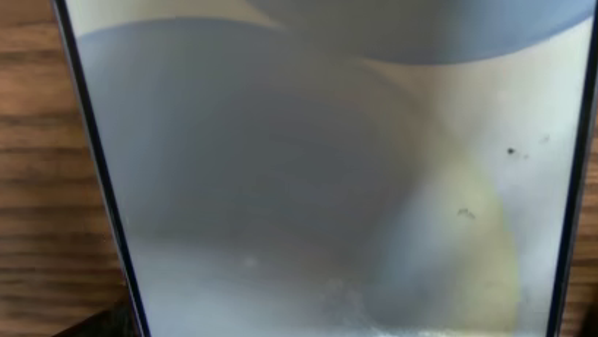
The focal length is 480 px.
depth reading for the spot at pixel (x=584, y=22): 0.065 metres.
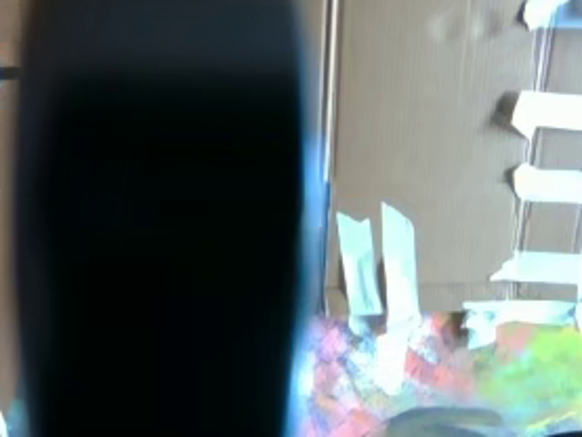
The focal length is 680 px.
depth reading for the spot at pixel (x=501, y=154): 1.110 metres.
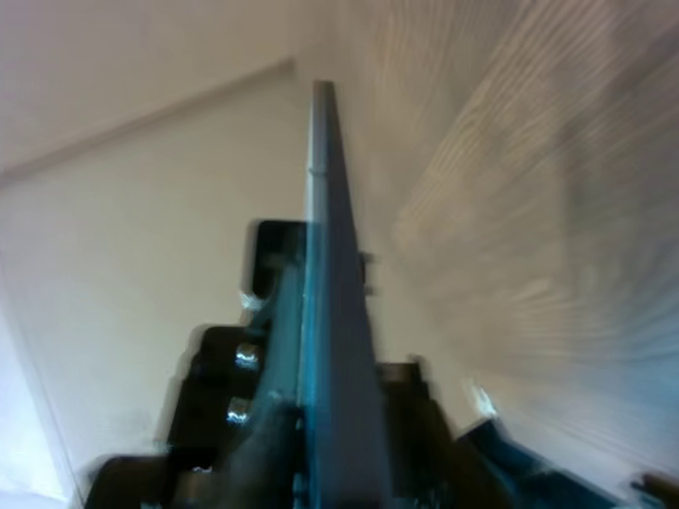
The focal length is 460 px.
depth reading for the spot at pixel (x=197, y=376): 0.174 metres.
